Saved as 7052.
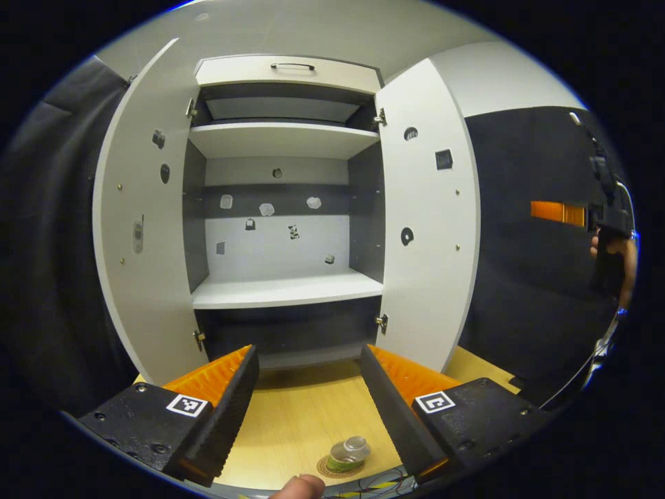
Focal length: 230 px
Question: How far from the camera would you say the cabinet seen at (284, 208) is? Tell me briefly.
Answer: Somewhere near 27.8 inches.

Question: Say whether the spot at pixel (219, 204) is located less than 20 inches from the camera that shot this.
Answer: No.

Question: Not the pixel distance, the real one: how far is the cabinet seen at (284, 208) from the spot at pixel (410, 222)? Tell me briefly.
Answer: My estimate is 17.1 inches.

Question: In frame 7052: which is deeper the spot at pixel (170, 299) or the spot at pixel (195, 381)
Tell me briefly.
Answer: Looks like the spot at pixel (170, 299).

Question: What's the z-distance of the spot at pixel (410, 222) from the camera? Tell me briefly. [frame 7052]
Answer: The spot at pixel (410, 222) sits about 16.6 inches away.

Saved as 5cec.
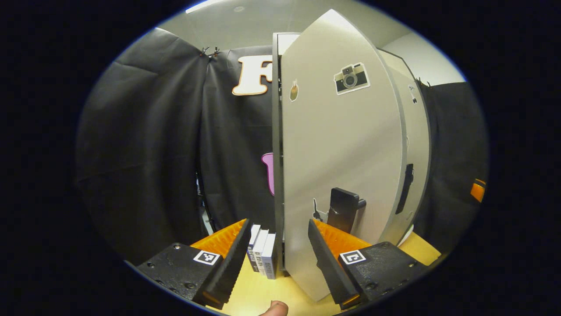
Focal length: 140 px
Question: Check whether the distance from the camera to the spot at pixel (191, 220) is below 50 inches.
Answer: Yes.

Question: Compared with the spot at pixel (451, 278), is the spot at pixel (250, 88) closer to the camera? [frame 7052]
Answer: No.

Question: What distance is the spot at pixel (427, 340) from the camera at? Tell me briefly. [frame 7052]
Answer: Roughly 13.8 inches.

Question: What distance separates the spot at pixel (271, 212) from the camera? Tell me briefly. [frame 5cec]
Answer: 28.6 inches from the camera.

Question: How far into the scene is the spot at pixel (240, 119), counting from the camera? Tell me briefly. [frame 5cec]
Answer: About 25.6 inches from the camera.

